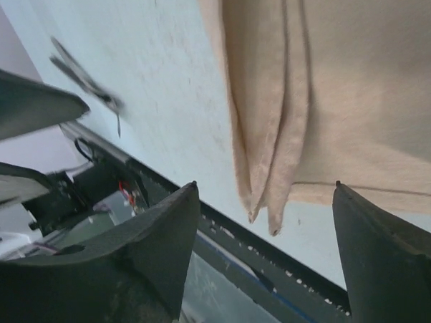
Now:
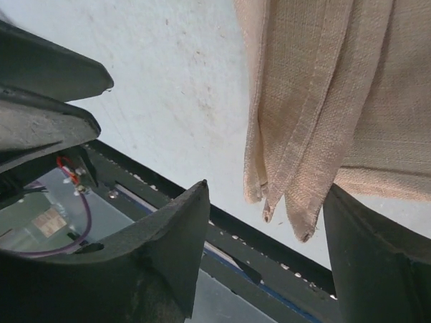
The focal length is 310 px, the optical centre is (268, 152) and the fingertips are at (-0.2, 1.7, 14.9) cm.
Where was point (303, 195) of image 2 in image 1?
[273, 202]
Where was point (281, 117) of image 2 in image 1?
[256, 146]
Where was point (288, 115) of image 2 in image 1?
[259, 145]
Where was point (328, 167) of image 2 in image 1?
[286, 181]
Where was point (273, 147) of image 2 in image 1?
[253, 168]
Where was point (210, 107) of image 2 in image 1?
[221, 140]
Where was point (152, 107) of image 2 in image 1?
[184, 140]
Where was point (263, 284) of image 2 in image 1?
[275, 292]
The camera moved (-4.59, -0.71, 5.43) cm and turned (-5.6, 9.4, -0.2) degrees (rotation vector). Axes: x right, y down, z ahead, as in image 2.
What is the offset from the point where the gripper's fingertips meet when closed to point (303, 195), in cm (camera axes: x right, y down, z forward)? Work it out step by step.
Match in image 1: (273, 202)
Lens distortion: small
Without the rotation = (273, 202) rotated by (5.6, -9.4, 0.2) degrees = (222, 172)
Disparity in x = 222 - 303 = -81 px
Pixels from centre = 222 - 268 = -46 px
Depth = (focal length * move right - pixels from centre * move ahead) / disparity = (310 * (-4.59) - (-46) * 5.43) / (-81) = (-1422.9 - (-249.78)) / (-81) = -1173.12 / (-81) = 14.5 cm
Right of the camera = (x - centre x) * depth / focal length = (303 - 268) * 14.5 / 310 = 1.6 cm
Down from the camera = (y - centre y) * depth / focal length = (195 - 152) * 14.5 / 310 = 2.0 cm
Offset = (right, down, depth) - fingertips = (1.6, 2.0, 14.5) - (-0.2, 1.7, 14.9) = (1.8, 0.3, -0.4) cm
Between the fingers? yes
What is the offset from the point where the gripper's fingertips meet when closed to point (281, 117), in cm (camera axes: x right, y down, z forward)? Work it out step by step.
Match in image 1: (256, 146)
Lens distortion: small
Without the rotation = (256, 146) rotated by (5.6, -9.4, 0.2) degrees = (204, 115)
Disparity in x = 204 - 281 = -77 px
Pixels from centre = 204 - 268 = -64 px
Depth = (focal length * move right - pixels from centre * move ahead) / disparity = (310 * (-4.59) - (-64) * 5.43) / (-77) = (-1422.9 - (-347.52)) / (-77) = -1075.38 / (-77) = 14.0 cm
Right of the camera = (x - centre x) * depth / focal length = (281 - 268) * 14.0 / 310 = 0.6 cm
Down from the camera = (y - centre y) * depth / focal length = (117 - 152) * 14.0 / 310 = -1.6 cm
Offset = (right, down, depth) - fingertips = (0.6, -1.6, 14.0) - (-0.2, 1.7, 14.9) = (0.8, -3.3, -0.9) cm
Between the fingers? no
